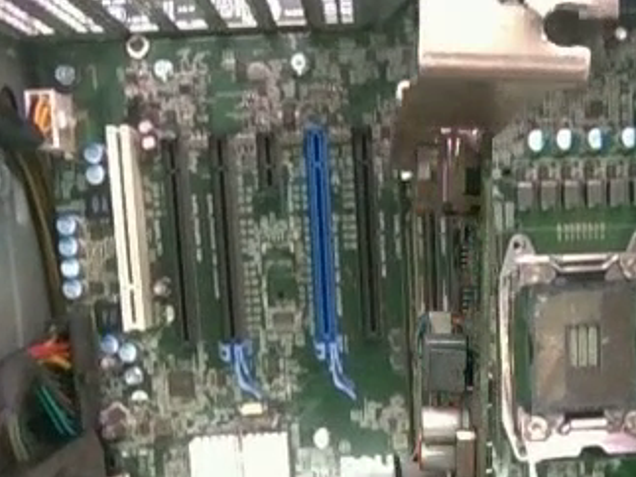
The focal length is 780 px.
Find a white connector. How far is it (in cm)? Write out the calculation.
Location: (119, 138)
Endpoints: (121, 127), (138, 330)
Apparent size = sqrt((138 - 121)**2 + (330 - 127)**2) = 204 px
Physical size ~ 8.4 cm
Depth = focal length * physical size / apparent size = 780 * 8.4 / 204 = 32.1 cm
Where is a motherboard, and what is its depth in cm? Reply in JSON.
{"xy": [243, 249], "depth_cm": 34.2}
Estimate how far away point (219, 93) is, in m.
0.335
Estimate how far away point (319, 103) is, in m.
0.337
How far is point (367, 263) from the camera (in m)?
0.337
